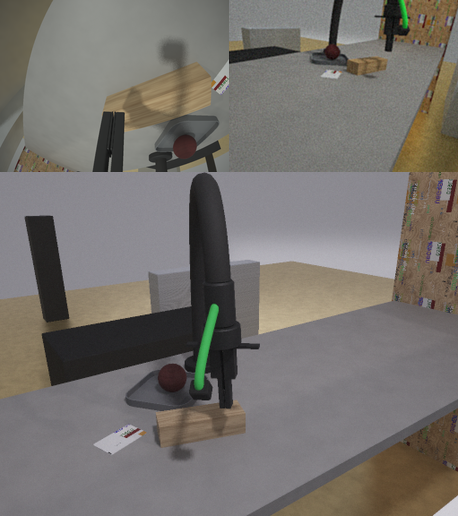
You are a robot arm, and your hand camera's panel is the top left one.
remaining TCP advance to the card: 0.072 metres.
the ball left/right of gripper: Right.
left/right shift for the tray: 0.170 metres right.
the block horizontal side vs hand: Right.
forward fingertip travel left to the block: 0.035 metres.
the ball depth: 0.222 metres.
